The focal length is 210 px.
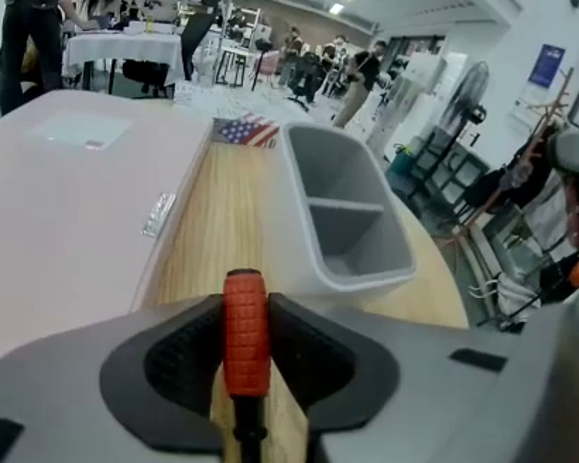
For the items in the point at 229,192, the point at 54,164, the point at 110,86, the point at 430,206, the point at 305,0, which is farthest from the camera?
the point at 305,0

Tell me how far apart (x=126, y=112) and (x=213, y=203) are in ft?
0.471

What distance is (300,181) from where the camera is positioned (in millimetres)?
134

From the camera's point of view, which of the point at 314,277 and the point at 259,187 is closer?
the point at 314,277

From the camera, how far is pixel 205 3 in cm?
106.0

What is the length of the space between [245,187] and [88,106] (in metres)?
0.207

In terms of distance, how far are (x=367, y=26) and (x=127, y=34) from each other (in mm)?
5913

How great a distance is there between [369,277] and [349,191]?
10.4 cm

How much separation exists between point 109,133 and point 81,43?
4.041ft

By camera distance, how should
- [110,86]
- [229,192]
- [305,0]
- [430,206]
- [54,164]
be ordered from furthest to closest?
[305,0]
[430,206]
[110,86]
[229,192]
[54,164]

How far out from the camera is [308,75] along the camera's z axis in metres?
3.208

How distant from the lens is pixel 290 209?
5.39 inches

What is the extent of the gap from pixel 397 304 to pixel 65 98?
1.452 feet

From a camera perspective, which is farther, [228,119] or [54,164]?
[228,119]

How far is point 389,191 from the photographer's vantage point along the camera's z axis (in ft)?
0.565

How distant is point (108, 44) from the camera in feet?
1.807

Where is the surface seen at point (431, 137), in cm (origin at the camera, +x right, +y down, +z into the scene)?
(173.0, -102.9, 222.0)

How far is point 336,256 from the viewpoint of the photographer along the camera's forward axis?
0.695 feet

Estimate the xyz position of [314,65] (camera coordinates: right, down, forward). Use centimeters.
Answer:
(55.7, -285.5, 307.7)

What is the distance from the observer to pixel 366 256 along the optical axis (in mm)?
192

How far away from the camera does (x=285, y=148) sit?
0.471 ft

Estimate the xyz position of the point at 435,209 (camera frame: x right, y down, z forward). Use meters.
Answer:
(1.672, -0.195, 2.275)

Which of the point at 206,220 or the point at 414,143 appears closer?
the point at 206,220
